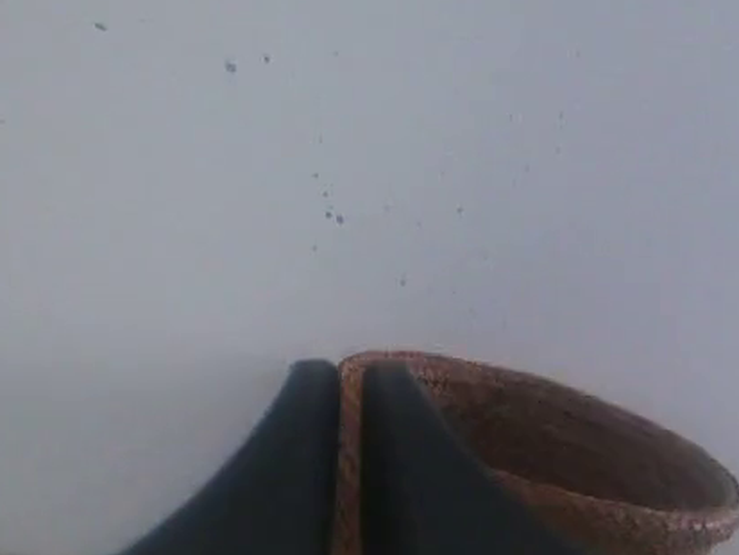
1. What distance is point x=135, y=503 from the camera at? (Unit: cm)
70.1
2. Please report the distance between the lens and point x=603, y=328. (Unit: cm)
70.2
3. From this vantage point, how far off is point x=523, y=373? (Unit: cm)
69.6
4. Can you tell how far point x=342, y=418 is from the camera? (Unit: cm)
9.3
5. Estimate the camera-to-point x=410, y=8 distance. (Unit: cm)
62.0
